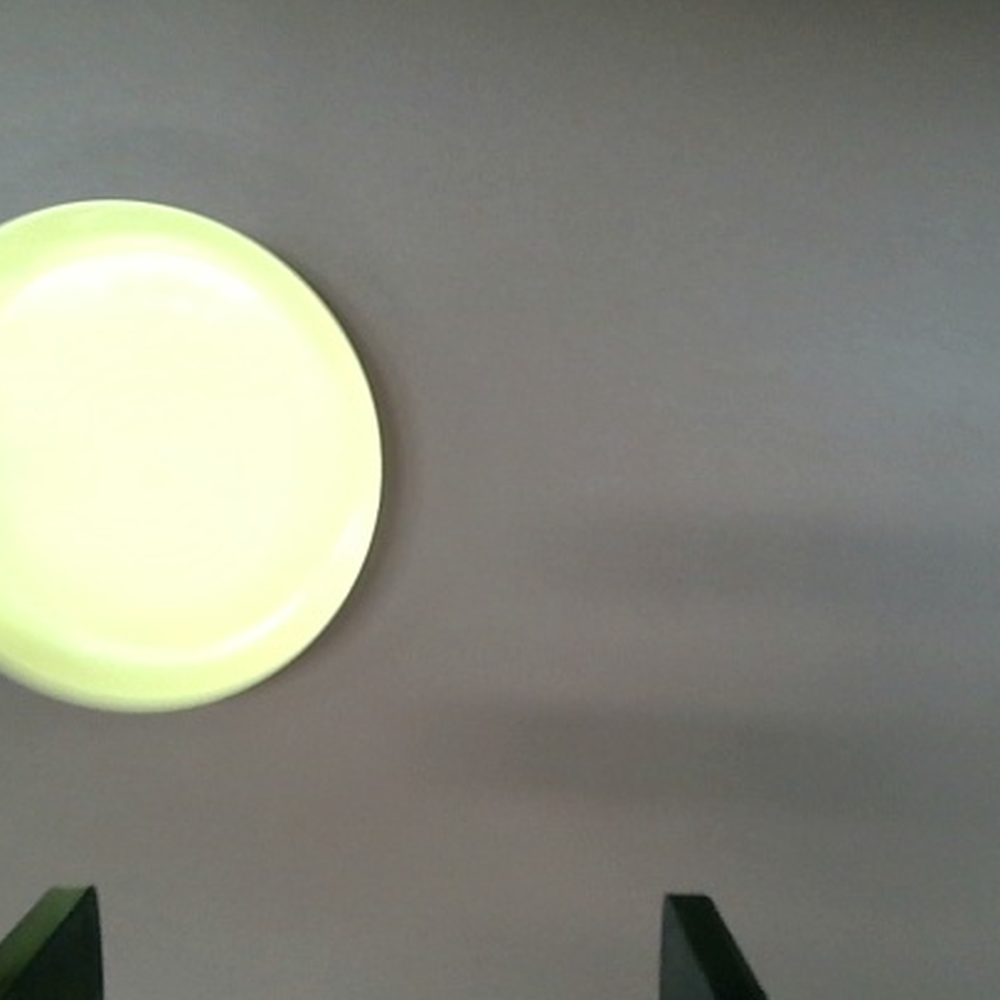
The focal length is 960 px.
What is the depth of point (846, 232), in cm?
35.4
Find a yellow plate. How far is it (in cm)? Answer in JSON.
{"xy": [129, 454], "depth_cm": 36.1}
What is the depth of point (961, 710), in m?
0.39
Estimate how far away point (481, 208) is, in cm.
35.1
